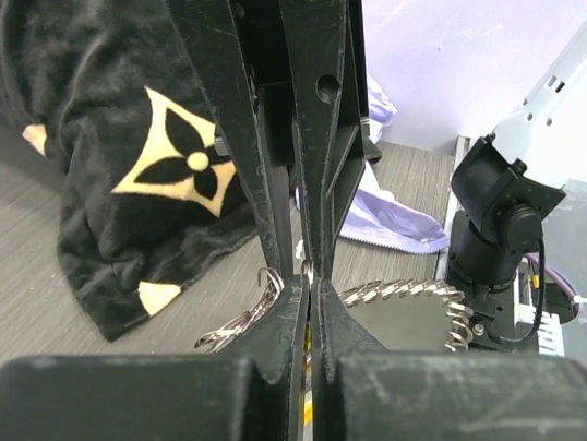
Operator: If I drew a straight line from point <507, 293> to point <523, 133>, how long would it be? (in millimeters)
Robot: 176 mm
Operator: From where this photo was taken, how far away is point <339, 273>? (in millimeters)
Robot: 459 mm
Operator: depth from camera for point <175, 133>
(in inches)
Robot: 16.7 in
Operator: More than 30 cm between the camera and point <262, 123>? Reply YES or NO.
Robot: NO
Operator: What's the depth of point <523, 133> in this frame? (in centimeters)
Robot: 33.9 cm
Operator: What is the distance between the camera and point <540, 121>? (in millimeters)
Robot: 326 mm
